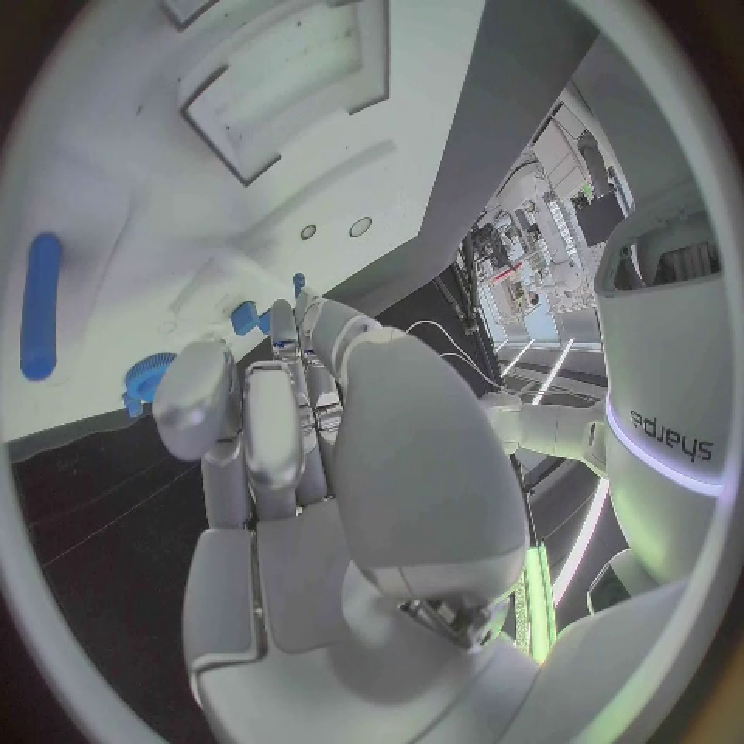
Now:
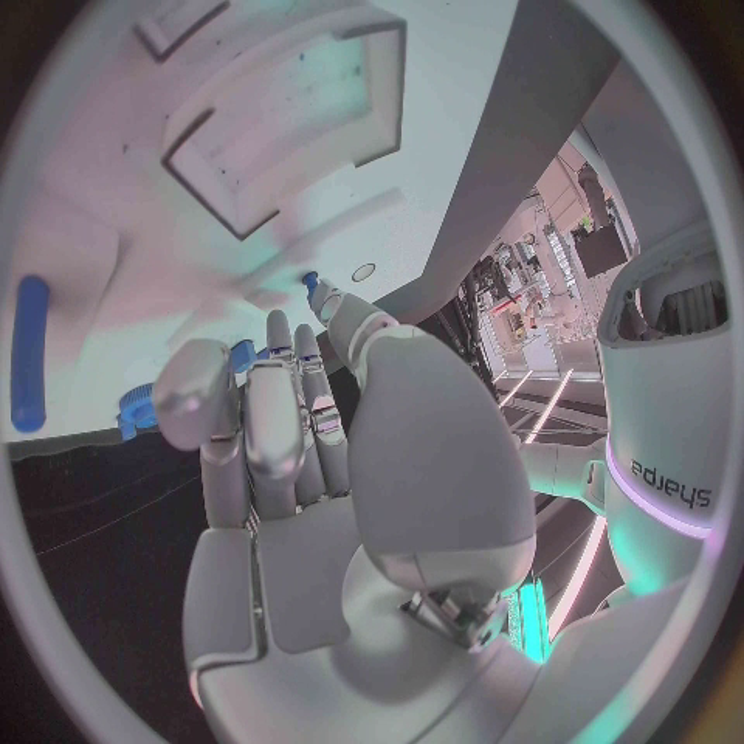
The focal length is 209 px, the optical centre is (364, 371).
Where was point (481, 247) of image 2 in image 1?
[478, 207]
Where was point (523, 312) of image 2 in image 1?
[523, 281]
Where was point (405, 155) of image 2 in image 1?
[395, 104]
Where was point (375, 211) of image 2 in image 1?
[370, 164]
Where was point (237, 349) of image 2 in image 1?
[240, 311]
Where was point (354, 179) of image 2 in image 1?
[348, 127]
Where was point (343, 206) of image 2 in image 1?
[339, 158]
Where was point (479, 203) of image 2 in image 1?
[472, 159]
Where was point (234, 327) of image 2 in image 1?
[237, 287]
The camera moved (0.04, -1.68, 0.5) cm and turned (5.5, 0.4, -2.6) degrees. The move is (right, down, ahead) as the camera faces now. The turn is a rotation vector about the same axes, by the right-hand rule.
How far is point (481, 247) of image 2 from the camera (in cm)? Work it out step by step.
Match in image 1: (478, 207)
Lens distortion: too large to triangulate
Estimated depth ≈ 28.8 cm
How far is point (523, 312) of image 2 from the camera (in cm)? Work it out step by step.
Match in image 1: (523, 281)
Lens distortion: too large to triangulate
Estimated depth ≈ 277.3 cm
